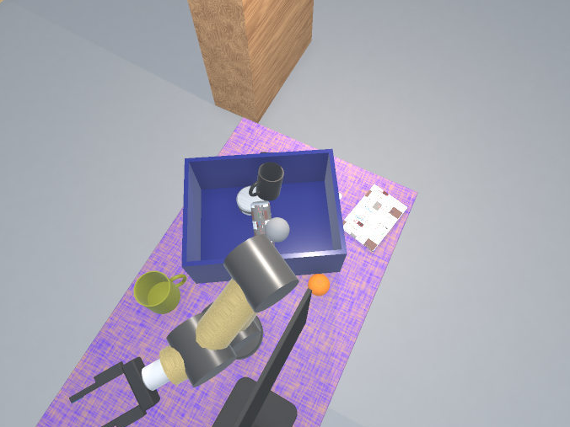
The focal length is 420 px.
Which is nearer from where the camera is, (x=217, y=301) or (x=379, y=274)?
(x=217, y=301)

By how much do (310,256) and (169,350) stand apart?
38.4 centimetres

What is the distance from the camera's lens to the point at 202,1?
174.3 cm

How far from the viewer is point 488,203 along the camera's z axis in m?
2.175

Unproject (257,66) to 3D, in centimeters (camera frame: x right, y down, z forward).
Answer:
(-13.2, -71.2, 204.0)

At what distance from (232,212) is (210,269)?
9.64 inches

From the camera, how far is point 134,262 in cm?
208.2

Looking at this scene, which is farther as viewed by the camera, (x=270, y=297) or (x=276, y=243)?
(x=276, y=243)

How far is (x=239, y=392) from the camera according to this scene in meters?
1.060

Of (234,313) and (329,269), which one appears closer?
(234,313)

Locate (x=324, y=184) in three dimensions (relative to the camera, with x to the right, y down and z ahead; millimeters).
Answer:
(121, -91, 1290)

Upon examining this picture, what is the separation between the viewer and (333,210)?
1.135 meters

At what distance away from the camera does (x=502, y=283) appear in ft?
6.590

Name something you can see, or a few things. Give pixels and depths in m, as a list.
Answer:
- mug (157, 290): 1.169 m
- book (373, 217): 1.237 m
- ball (276, 229): 1.103 m

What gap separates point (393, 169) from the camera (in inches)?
89.03

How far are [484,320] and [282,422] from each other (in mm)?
1305

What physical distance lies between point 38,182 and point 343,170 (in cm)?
175.5

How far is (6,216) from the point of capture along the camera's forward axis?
218.7 cm
